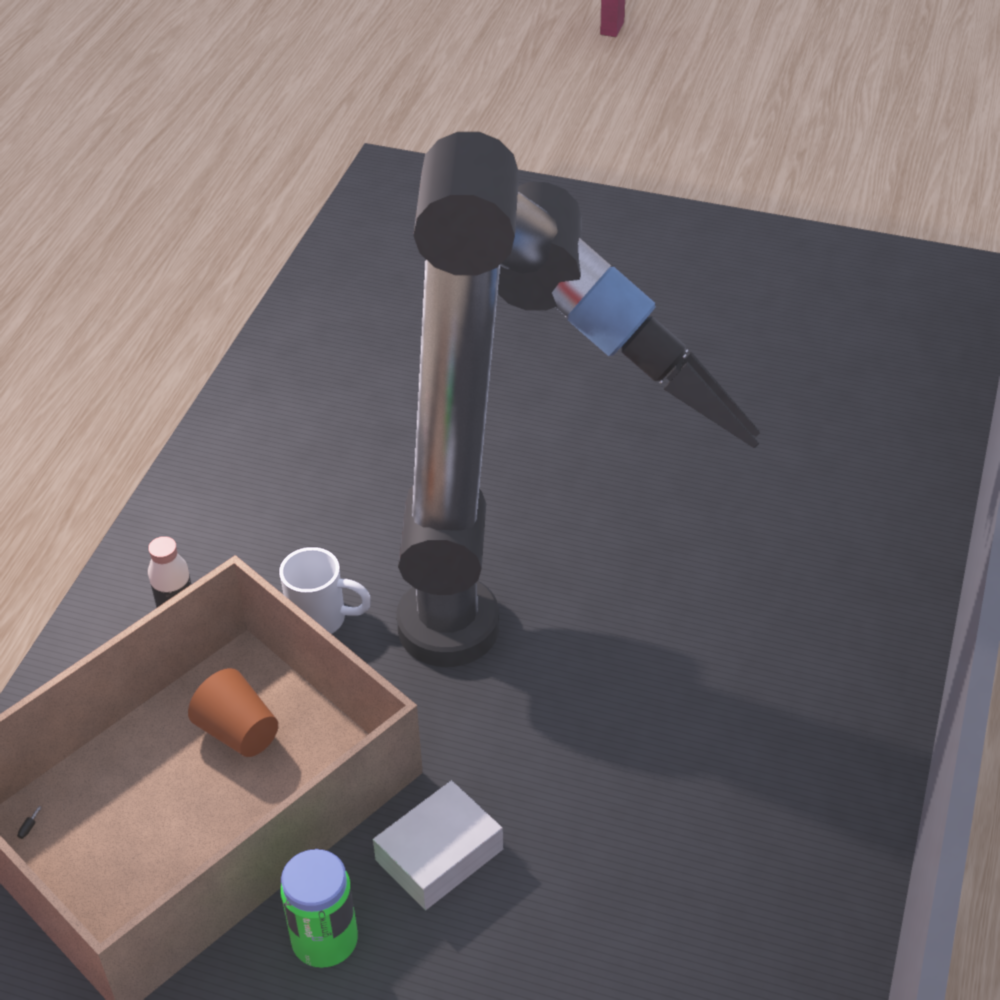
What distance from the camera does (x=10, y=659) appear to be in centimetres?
275.1

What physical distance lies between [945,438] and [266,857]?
41.09 inches

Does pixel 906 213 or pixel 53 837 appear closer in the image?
pixel 53 837

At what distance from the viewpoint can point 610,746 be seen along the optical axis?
72.82 inches

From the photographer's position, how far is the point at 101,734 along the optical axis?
187.0 centimetres

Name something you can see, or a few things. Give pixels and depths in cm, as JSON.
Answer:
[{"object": "mug", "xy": [320, 587], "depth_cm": 190.9}, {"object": "cup", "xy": [233, 713], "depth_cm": 180.5}]

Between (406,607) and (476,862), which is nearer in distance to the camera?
(476,862)

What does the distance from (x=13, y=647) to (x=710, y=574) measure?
1.297 m

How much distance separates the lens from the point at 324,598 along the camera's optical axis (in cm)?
192.1

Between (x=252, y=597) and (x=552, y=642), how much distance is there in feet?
1.142

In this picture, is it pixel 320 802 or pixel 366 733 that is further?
pixel 366 733

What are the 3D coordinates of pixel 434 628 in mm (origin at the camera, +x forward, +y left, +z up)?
(1921, 75, -146)

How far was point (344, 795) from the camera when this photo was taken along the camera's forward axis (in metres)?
1.731

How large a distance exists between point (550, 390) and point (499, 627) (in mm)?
416

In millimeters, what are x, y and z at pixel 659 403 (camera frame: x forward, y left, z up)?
(2234, -211, 128)

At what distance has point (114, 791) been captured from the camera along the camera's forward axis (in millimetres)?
1817

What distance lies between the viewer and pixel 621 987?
5.411 feet

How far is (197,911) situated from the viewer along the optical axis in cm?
163.9
